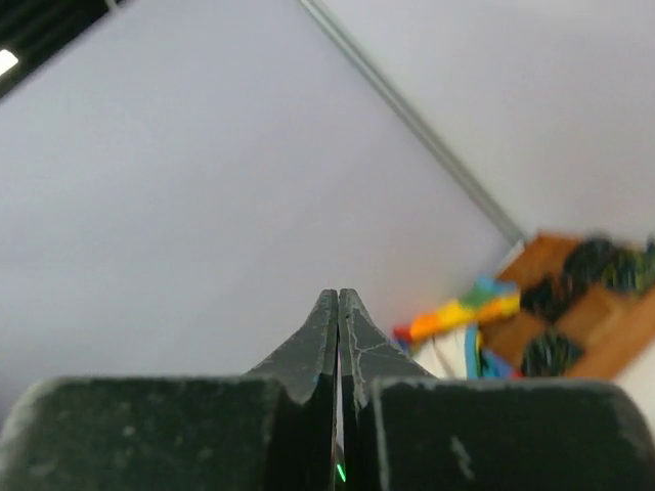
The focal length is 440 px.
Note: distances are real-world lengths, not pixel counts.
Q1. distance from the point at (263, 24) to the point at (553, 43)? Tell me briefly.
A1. Around 22.2 in, point to point.

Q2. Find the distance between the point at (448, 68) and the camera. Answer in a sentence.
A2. The point at (448, 68) sits about 30.4 in away.

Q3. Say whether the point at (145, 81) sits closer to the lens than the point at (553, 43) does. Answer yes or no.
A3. no

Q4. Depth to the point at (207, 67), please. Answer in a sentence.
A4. I'd estimate 34.4 in.

